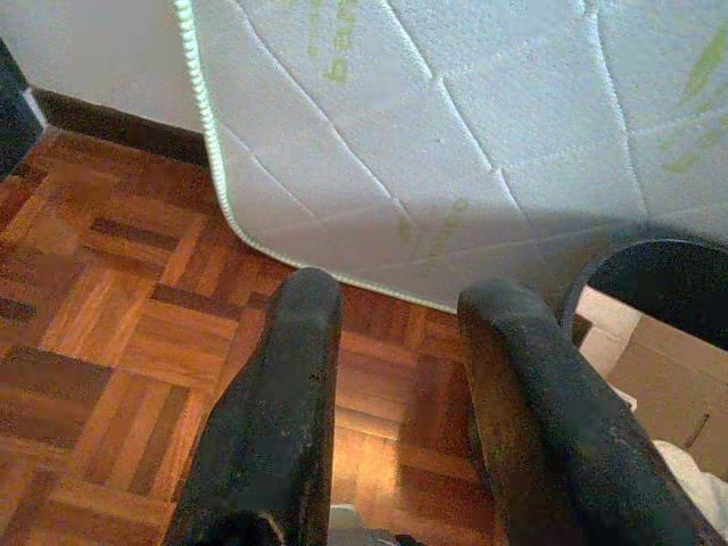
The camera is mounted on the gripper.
**Camera-to-surface at (139, 211) range (centimeters)?**
67.1 centimeters or so.

**Depth of the surface at (31, 316) from the viewer (centimeters)?**
That's 58.2 centimeters.

**The surface at (139, 211) is how far from the surface at (298, 33) (centimeters)?**
Just about 45.2 centimeters.

**In this image, is the surface at (360, 397) over 28 centimeters away from the camera? Reply YES or NO.**
YES

**For the surface at (490, 85) and the surface at (447, 243), whose distance to the camera is larger?**
My answer is the surface at (447, 243).

**Are the camera and the surface at (116, 407) less than 30 centimeters apart? Reply YES or NO.**
NO

**In this picture, how far from the camera is the surface at (298, 33) (centimeters)?**
It's about 32.9 centimeters away.

